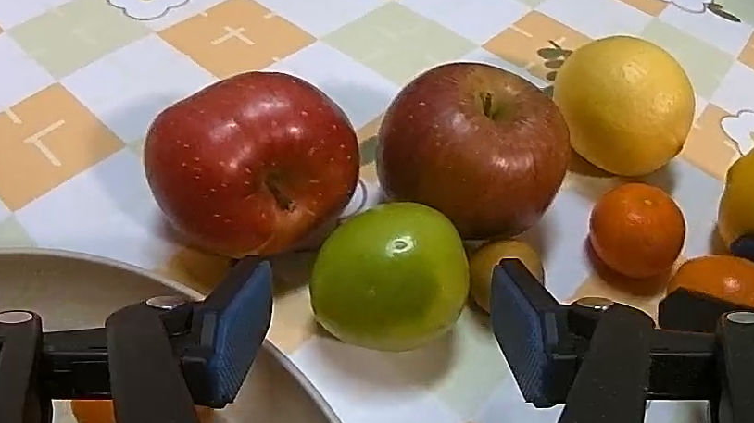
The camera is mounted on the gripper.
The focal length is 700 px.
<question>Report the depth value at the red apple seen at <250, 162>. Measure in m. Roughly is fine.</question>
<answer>0.20</answer>
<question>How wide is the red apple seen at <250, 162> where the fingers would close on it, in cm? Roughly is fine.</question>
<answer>6</answer>
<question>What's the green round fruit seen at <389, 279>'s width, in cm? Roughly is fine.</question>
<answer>5</answer>
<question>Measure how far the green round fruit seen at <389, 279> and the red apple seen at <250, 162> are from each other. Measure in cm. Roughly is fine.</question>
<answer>5</answer>
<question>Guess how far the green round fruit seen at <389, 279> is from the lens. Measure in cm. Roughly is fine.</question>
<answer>19</answer>
